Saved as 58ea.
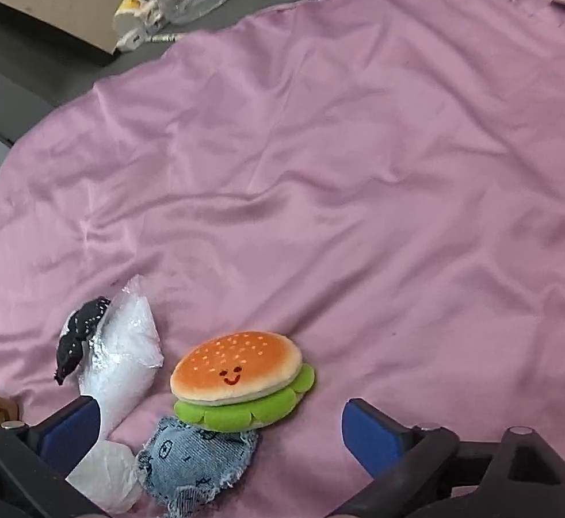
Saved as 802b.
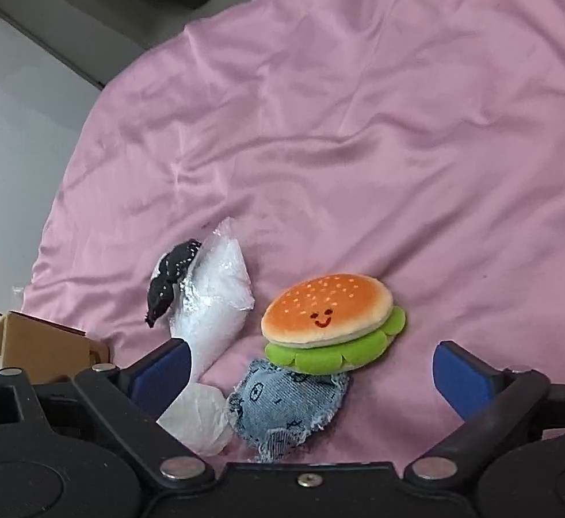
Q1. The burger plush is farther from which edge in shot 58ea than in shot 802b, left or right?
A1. right

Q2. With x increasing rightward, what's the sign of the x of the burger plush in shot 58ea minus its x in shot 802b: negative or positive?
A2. negative

